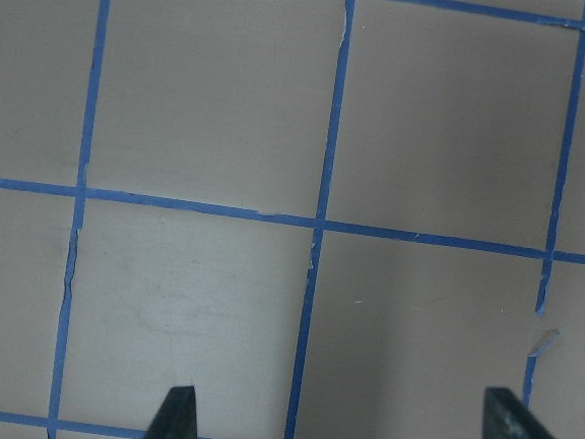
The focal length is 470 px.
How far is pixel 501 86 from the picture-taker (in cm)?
47.9

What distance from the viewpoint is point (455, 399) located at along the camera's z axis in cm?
48.8

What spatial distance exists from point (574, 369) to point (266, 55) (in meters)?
0.46

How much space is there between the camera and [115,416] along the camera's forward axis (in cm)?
48.2

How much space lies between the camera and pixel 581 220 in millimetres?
485

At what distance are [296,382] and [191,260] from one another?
6.53 inches

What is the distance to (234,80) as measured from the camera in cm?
47.4

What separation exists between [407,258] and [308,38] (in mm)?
245

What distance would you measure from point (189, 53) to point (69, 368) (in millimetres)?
340

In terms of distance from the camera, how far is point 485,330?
19.15 inches

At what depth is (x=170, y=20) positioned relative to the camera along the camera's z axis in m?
0.47

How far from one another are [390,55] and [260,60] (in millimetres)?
131

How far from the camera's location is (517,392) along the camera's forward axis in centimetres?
48.9

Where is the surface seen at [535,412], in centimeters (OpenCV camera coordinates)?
(25.9, 20.5, 49.0)

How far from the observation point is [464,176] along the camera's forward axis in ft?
1.58

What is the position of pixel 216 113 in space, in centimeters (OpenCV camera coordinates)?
(-7.6, -10.6, 47.4)

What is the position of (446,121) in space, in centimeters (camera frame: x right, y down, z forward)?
(15.7, -10.0, 47.9)

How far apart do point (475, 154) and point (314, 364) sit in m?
0.27
